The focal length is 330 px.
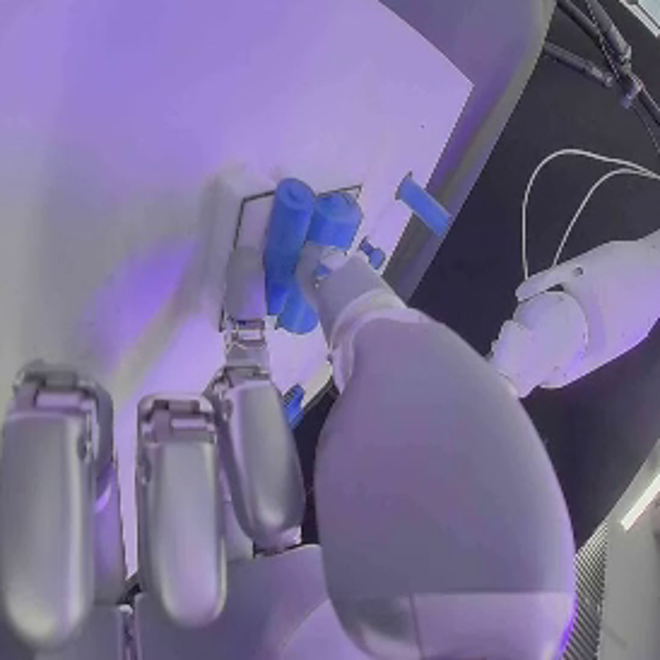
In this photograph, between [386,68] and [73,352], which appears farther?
[386,68]

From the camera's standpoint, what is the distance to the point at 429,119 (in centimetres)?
23.9

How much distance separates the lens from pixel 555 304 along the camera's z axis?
12.90 inches

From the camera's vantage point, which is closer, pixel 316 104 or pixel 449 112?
pixel 316 104

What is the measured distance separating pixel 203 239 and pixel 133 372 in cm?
5.7

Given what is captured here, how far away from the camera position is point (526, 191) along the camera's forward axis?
2.033 feet

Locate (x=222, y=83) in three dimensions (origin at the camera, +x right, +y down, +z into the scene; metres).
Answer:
(-0.032, -0.062, 0.087)

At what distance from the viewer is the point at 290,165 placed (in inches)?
5.41

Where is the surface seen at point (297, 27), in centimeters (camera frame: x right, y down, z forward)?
(-0.9, -8.4, 9.5)

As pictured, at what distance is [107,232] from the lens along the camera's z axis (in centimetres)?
8.1

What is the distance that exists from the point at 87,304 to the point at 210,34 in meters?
0.077

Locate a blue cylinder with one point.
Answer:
[316, 234]

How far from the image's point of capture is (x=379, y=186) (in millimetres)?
232

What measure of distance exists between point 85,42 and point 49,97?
0.013 metres

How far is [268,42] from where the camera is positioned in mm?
90

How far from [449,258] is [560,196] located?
0.930 feet

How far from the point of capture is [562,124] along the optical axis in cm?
54.8

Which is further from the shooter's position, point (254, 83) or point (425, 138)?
point (425, 138)
